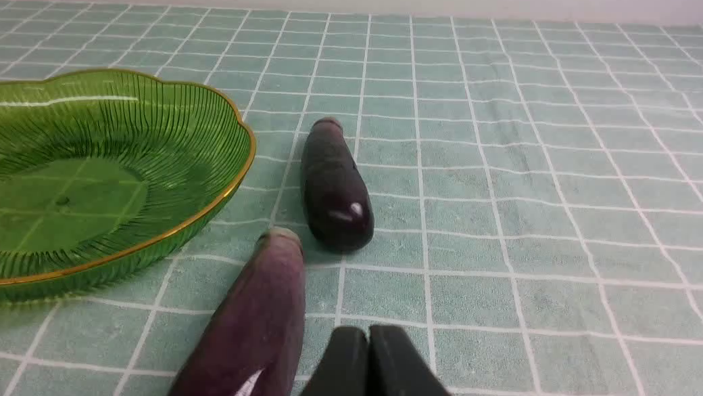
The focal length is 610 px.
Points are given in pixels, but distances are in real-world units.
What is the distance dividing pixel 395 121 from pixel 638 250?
0.22 m

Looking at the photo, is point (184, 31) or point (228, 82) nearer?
point (228, 82)

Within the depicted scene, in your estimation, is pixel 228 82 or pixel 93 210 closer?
pixel 93 210

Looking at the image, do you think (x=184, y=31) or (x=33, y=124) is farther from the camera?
(x=184, y=31)

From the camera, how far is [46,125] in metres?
0.46

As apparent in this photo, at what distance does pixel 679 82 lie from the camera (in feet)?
1.94

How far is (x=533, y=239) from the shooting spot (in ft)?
1.24

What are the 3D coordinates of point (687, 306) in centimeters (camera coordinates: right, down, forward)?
(18.1, 5.8, 33.2)

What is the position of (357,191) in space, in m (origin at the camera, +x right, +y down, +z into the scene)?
(0.003, -0.004, 0.354)

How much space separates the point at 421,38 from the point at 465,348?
452 mm

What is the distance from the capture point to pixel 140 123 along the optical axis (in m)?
0.47

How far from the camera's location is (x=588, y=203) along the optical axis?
0.41 metres

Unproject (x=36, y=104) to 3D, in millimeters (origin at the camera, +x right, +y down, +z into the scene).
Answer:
(-233, -69, 458)

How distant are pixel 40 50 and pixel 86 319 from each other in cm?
40.9

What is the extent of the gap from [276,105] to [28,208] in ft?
0.71

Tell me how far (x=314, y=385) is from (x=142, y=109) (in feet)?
1.39

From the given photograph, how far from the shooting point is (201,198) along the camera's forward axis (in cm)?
40.1

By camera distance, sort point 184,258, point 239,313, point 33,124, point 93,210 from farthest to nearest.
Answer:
point 33,124, point 93,210, point 184,258, point 239,313

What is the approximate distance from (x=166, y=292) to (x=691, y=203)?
13.46 inches

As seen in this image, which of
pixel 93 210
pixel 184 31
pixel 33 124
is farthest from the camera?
pixel 184 31

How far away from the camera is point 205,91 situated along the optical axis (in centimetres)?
46.0

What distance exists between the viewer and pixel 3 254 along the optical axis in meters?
0.35

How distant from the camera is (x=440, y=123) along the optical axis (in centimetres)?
51.0
